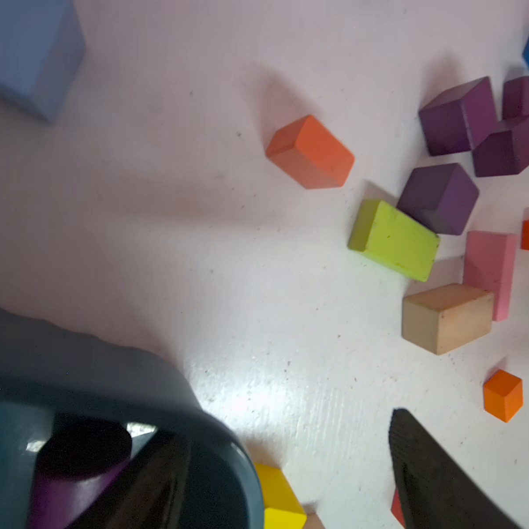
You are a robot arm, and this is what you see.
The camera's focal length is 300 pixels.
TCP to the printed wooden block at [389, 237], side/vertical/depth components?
2.3 in to the right, 0.8 in up and 3.7 in forward in the hand's frame.
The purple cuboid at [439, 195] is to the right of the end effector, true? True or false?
true
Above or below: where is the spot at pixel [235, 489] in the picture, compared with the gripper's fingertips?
The spot at pixel [235, 489] appears below the gripper's fingertips in the picture.
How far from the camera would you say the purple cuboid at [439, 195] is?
Estimated at 6.6 in.
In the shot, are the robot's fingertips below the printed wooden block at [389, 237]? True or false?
True.
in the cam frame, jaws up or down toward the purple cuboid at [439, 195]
Up, in its own frame.
